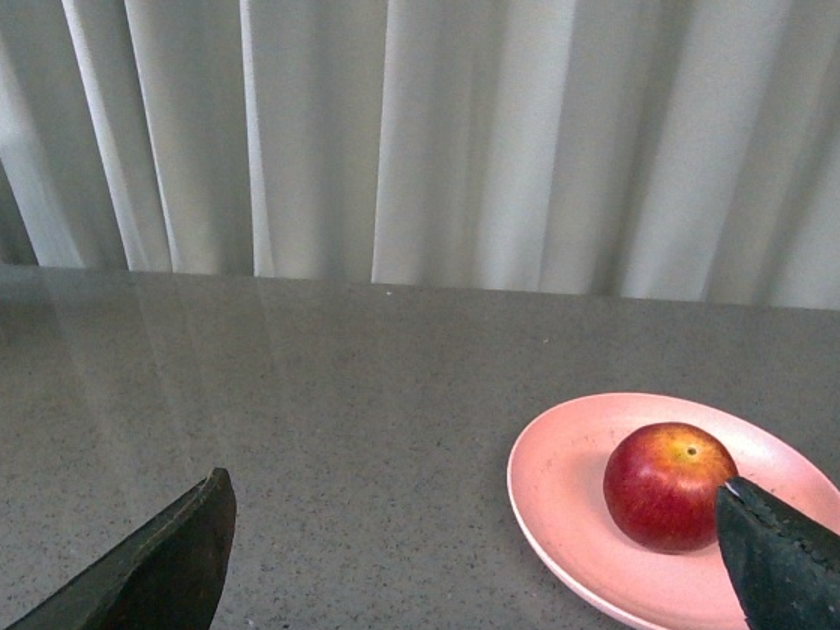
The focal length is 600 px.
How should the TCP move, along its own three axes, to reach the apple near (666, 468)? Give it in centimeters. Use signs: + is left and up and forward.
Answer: -14.1, -15.9, 19.9
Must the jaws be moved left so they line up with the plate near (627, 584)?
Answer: no
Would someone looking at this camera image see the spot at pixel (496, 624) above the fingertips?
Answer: no
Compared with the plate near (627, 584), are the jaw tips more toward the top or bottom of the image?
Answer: top
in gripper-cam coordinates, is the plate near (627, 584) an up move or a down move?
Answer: down
